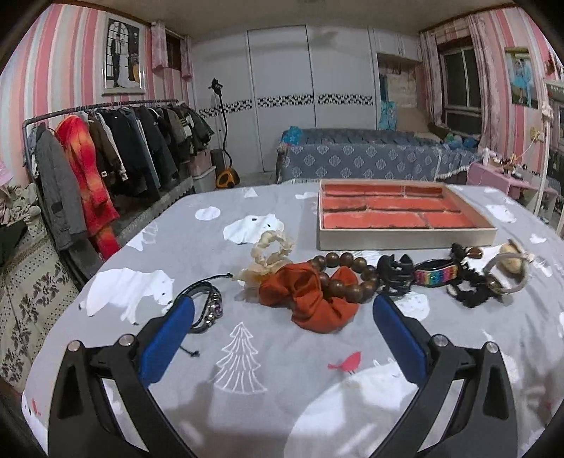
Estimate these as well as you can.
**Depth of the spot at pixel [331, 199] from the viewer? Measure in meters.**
Depth: 0.469 meters.

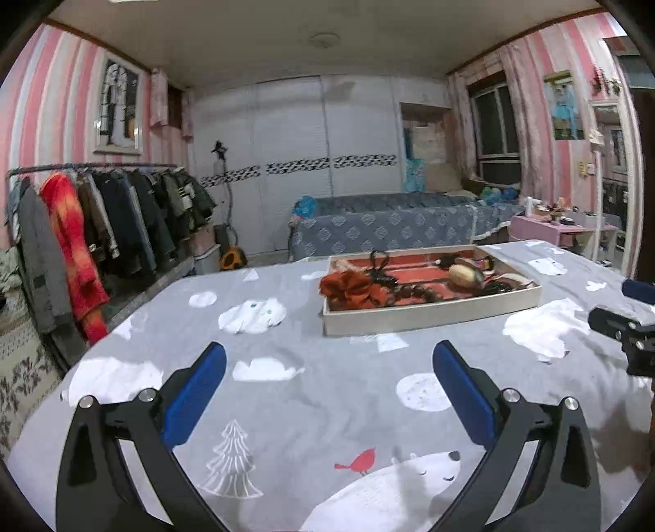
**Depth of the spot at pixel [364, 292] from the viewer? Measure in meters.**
Depth: 0.334 meters.

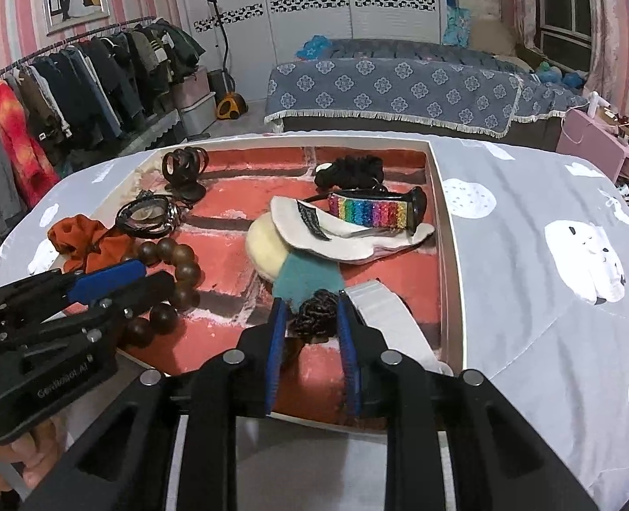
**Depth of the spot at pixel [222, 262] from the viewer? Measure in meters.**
Depth: 0.196 meters.

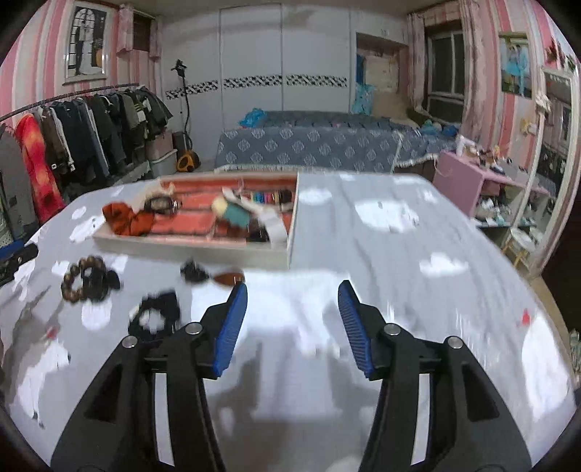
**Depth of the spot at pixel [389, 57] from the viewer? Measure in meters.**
Depth: 2.568 meters.

